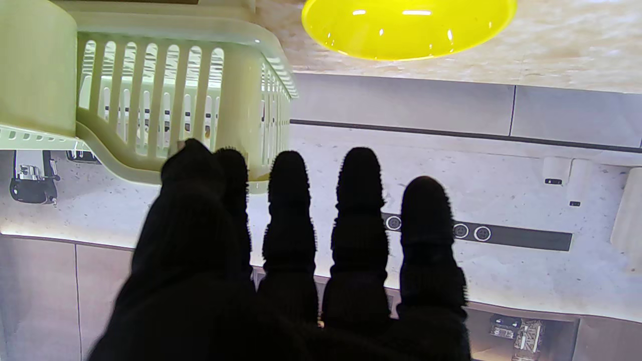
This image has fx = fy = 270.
Point (386,25) lies at roughly 24 cm from the camera.
The estimated distance from point (597,266) to point (494,257) is 19 cm.
The extra depth of point (27,231) over point (497,292) is 13 cm.
